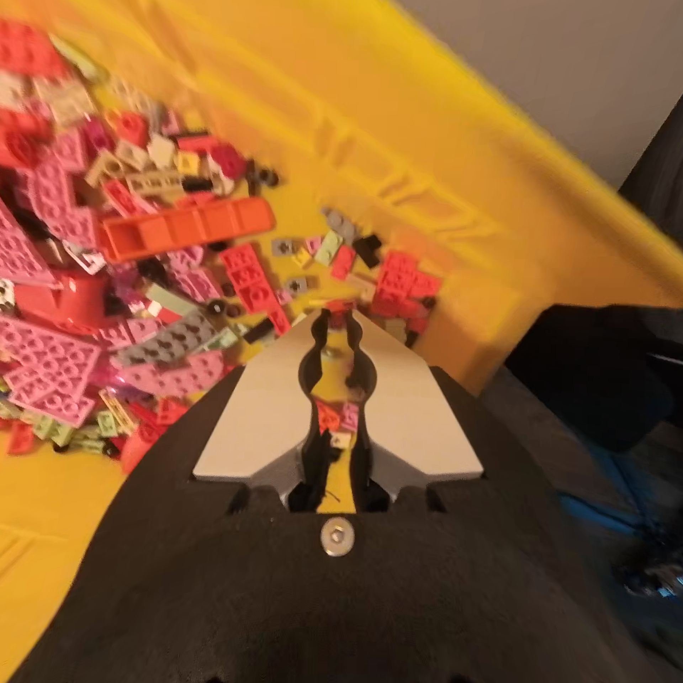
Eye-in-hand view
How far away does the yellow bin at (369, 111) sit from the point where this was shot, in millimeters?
59 millimeters
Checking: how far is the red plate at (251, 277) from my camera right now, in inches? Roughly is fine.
6 inches
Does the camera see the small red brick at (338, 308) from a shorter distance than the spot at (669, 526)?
yes
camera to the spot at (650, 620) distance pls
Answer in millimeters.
1224 millimeters
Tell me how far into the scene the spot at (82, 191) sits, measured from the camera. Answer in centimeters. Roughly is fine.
13 centimeters
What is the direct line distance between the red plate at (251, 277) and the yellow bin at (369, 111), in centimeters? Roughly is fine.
10 centimeters
